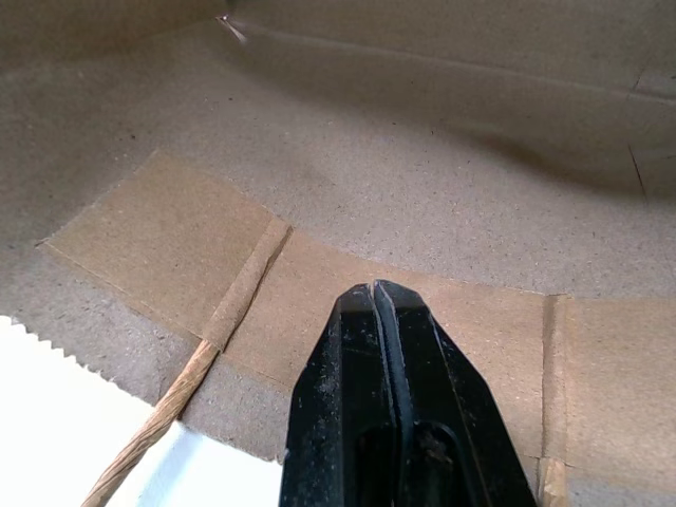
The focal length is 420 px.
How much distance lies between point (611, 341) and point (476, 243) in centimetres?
5.2

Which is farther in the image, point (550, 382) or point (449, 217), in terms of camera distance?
point (449, 217)

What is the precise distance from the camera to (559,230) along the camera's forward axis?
156mm

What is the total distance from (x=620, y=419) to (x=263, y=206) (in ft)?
0.410

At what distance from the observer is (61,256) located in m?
0.125

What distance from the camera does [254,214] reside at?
0.496 feet

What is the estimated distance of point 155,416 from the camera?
97 millimetres

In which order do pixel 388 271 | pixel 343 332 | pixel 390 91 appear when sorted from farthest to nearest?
pixel 390 91 > pixel 388 271 > pixel 343 332

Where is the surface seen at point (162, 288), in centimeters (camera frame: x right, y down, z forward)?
(-5.0, 1.1, 12.3)

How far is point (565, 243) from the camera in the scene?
0.150m

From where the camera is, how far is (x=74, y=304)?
11.6 centimetres

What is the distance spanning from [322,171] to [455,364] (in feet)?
0.397

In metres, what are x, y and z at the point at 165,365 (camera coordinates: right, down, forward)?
(-0.043, 0.029, 0.107)

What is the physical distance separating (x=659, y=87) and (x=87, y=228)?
10.18 inches

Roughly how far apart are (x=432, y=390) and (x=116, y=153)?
0.479 ft

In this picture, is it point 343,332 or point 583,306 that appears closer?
point 343,332

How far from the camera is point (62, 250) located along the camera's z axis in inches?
4.94

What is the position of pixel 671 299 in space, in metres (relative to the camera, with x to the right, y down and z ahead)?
(0.107, 0.015, 0.130)

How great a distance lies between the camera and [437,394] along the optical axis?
6.3 centimetres

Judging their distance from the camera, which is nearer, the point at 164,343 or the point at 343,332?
the point at 343,332

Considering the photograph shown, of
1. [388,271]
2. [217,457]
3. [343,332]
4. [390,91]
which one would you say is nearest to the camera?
[343,332]

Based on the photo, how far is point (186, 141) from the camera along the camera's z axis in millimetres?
173
